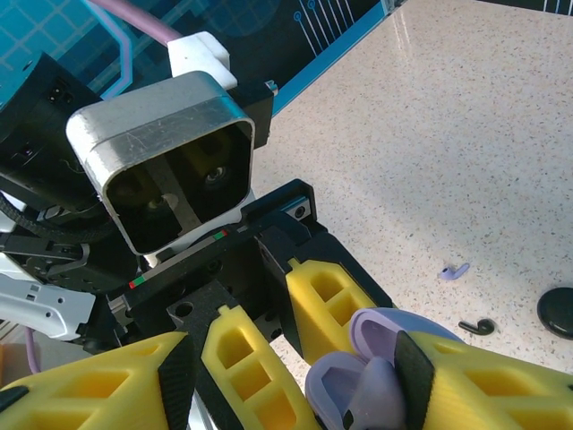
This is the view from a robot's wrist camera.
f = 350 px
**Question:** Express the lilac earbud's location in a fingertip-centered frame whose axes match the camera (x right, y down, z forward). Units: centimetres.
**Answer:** [18.3, 2.8, 30.5]

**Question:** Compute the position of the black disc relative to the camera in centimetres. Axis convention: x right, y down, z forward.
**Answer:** [25.5, 8.1, 32.9]

